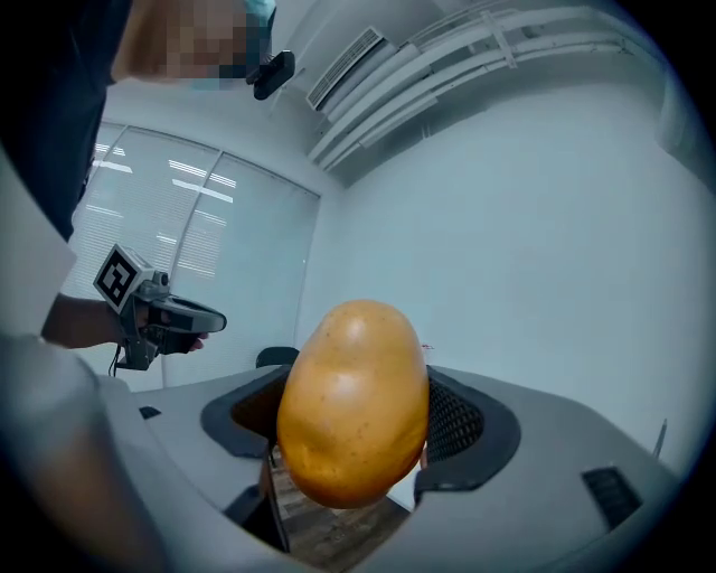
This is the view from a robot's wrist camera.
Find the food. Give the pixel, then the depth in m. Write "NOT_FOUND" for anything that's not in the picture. (357, 403), 0.06 meters
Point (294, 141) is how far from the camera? 1.63 meters
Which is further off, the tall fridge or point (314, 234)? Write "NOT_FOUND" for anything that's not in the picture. NOT_FOUND
